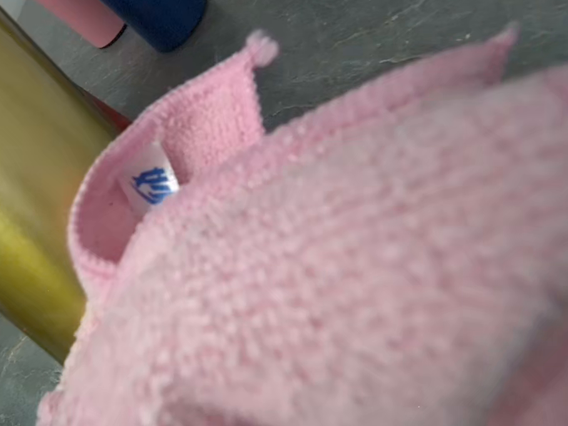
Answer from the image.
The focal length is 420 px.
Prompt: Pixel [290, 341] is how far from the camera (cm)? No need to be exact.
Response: The camera is 5 centimeters from pixel [290, 341].

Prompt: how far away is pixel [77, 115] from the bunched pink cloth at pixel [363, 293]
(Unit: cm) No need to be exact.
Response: Just about 8 centimeters.

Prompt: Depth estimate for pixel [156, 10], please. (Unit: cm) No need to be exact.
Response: I'd estimate 31 centimeters.

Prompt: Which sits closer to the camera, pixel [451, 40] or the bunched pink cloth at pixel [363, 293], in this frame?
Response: Pretty sure it's the bunched pink cloth at pixel [363, 293].

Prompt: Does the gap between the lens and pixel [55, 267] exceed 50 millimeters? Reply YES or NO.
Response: YES

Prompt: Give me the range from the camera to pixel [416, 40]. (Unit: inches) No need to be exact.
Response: It's 9 inches away.

